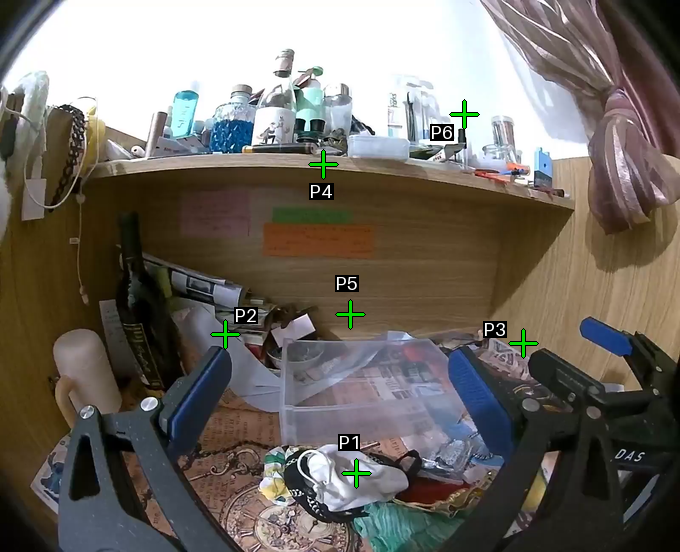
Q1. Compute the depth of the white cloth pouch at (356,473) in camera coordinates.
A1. 0.19 meters

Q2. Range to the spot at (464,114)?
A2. 0.47 meters

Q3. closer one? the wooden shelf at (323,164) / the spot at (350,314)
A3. The wooden shelf at (323,164)

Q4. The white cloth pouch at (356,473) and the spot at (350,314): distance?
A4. 0.35 meters

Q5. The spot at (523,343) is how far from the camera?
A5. 0.44 meters

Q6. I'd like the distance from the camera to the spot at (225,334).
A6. 0.36 meters

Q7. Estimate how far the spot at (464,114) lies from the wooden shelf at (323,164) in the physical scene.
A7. 0.46 meters

